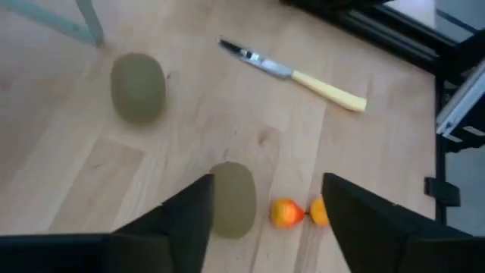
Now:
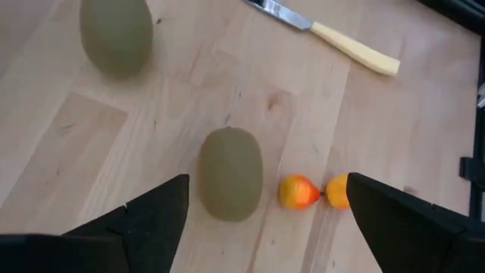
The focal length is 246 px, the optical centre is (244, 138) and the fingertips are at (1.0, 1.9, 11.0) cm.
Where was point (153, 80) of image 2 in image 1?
[165, 124]
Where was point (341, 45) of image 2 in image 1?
[317, 89]
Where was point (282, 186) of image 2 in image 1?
[272, 209]
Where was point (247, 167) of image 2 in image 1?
[243, 194]
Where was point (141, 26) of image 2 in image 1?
[157, 84]
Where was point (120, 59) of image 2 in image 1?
[141, 110]
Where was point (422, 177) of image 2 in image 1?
[392, 196]
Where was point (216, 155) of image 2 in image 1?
[218, 184]
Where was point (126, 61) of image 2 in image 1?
[146, 111]
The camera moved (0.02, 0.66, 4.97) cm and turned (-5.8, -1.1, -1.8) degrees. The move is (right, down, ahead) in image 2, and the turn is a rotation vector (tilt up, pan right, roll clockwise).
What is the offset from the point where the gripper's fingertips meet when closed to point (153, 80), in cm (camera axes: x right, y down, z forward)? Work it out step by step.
Match in image 1: (165, 124)
Lens distortion: small
With the camera's turn undone = (165, 124) rotated by (5.8, 1.1, 1.8) degrees = (170, 97)
Shift in x = 170 - 153 = 17 px
Pixels from centre = 170 - 244 = -74 px
Depth = (focal length * move right - pixels from centre * move ahead) / shift = (246 * 0.02 - (-74) * 4.97) / 17 = (4.92 - (-367.78)) / 17 = 372.7 / 17 = 21.9 cm
Right of the camera = (x - centre x) * depth / focal length = (153 - 244) * 21.9 / 246 = -8.1 cm
Down from the camera = (y - centre y) * depth / focal length = (80 - 138) * 21.9 / 246 = -5.2 cm
From the fingertips = (right, down, depth) - fingertips = (-8.1, -5.2, 21.9) - (1.0, 1.9, 11.0) = (-9.1, -7.1, 10.9) cm
Between the fingers? no
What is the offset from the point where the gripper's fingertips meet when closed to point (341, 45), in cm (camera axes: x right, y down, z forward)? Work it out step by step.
Match in image 1: (317, 89)
Lens distortion: small
With the camera's turn undone = (317, 89) rotated by (5.8, 1.1, 1.8) degrees = (326, 65)
Shift in y = 65 - 45 = 20 px
Pixels from centre = 65 - 138 = -73 px
Depth = (focal length * move down - pixels from centre * move ahead) / shift = (246 * 0.66 - (-73) * 4.97) / 20 = (162.36 - (-362.81)) / 20 = 525.17 / 20 = 26.3 cm
Right of the camera = (x - centre x) * depth / focal length = (341 - 244) * 26.3 / 246 = 10.4 cm
Down from the camera = (y - centre y) * depth / focal length = (45 - 138) * 26.3 / 246 = -9.9 cm
From the fingertips = (right, down, depth) - fingertips = (10.4, -9.9, 26.3) - (1.0, 1.9, 11.0) = (9.4, -11.8, 15.3) cm
Between the fingers? no
